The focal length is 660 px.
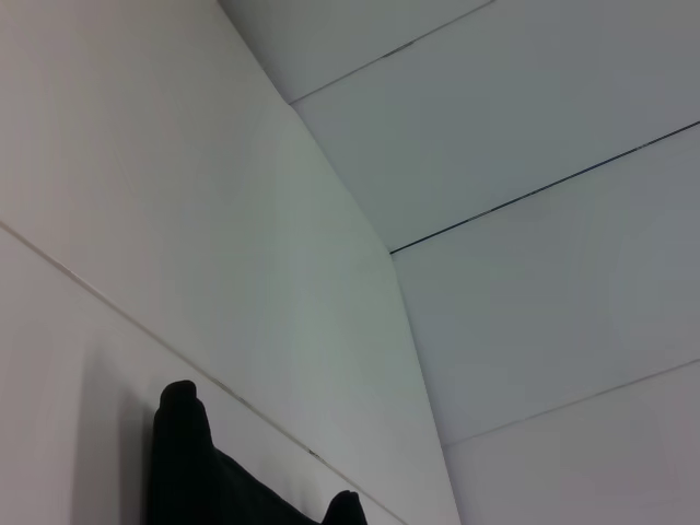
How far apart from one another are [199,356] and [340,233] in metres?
0.535

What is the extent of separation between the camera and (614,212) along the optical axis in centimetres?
112.3

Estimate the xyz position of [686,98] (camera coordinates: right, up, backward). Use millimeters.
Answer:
(565, 277, -1109)

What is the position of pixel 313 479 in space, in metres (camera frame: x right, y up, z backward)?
(-0.024, -0.173, -0.543)

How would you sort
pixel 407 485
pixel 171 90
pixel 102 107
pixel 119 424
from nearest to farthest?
pixel 119 424 < pixel 102 107 < pixel 171 90 < pixel 407 485

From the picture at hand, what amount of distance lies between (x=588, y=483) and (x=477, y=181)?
0.523m

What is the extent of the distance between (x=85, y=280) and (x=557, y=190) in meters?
0.985

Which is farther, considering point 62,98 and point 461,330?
point 461,330

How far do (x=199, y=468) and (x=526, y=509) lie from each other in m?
0.730

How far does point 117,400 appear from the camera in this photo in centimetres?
35.3

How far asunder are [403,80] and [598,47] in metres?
0.301

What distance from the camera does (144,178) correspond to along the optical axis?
47.8 cm

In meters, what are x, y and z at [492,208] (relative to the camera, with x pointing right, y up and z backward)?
(0.274, 0.107, -1.221)

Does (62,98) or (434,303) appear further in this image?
(434,303)

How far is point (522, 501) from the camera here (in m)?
0.948

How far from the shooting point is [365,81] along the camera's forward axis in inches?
38.81

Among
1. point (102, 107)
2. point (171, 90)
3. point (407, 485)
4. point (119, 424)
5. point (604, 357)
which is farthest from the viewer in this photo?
point (604, 357)

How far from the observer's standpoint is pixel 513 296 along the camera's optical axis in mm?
1126

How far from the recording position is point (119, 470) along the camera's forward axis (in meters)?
0.334

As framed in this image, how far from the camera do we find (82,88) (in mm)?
448

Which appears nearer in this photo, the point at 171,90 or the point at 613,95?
the point at 171,90

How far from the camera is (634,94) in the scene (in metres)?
1.089
